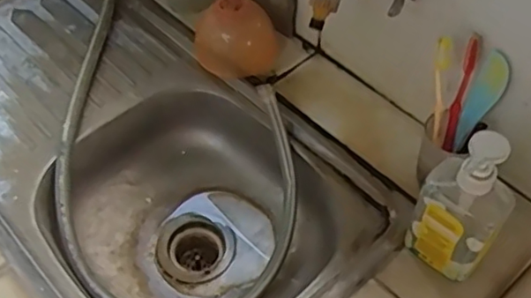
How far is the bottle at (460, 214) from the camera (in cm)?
59.1
